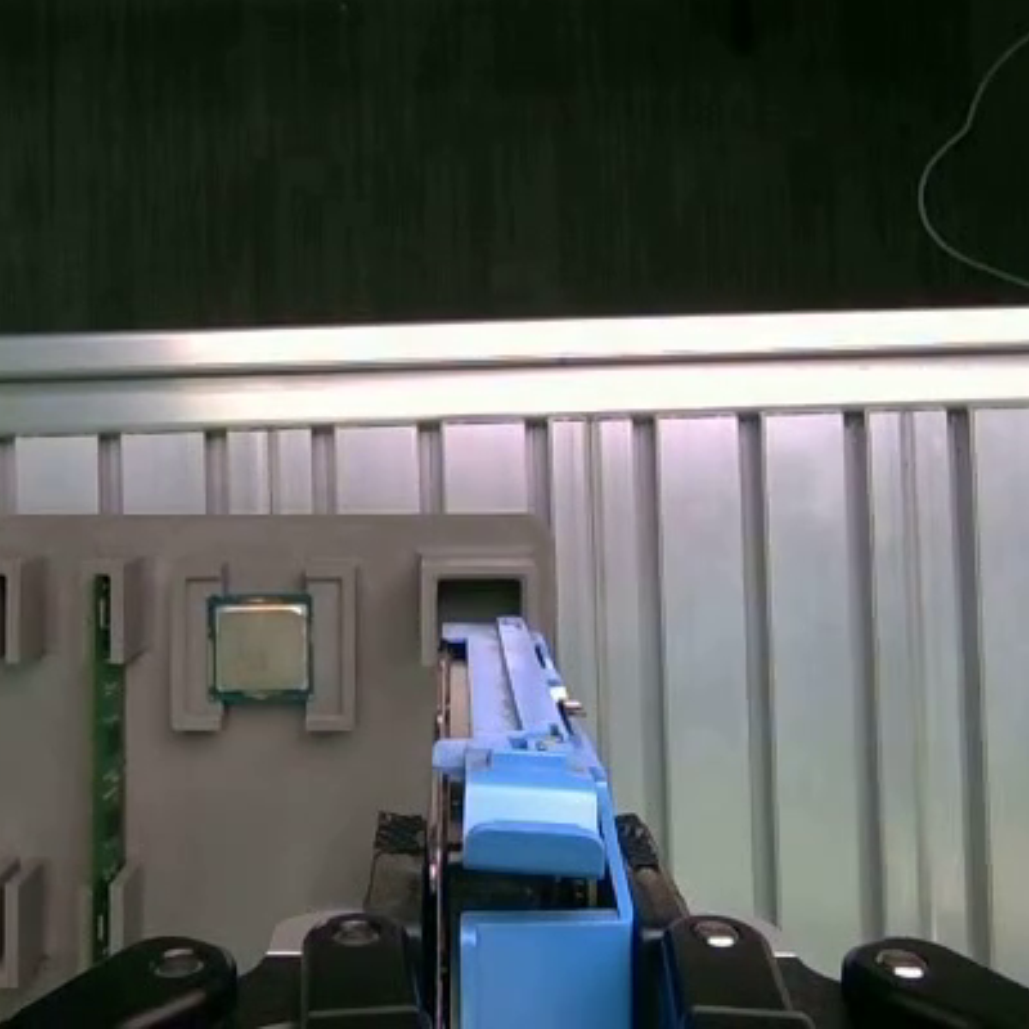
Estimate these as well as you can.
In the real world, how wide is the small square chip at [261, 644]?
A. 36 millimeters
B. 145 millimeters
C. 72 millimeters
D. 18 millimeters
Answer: A. 36 millimeters
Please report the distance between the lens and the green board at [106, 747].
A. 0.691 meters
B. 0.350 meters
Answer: B. 0.350 meters
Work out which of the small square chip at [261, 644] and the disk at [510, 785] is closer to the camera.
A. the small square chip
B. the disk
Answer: B. the disk
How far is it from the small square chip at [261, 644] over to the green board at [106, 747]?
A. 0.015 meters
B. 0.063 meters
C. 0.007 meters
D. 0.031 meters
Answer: B. 0.063 meters
